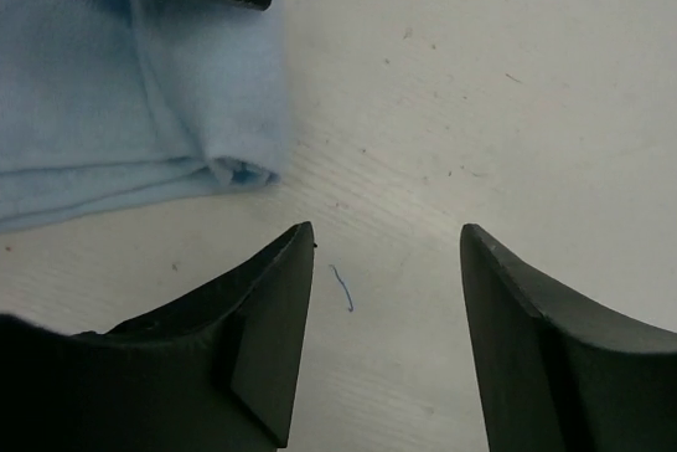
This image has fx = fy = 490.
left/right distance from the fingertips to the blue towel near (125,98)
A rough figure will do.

left: 12 centimeters

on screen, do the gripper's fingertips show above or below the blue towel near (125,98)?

below

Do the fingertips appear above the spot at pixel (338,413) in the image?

yes

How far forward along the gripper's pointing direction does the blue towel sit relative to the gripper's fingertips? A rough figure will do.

9 centimeters

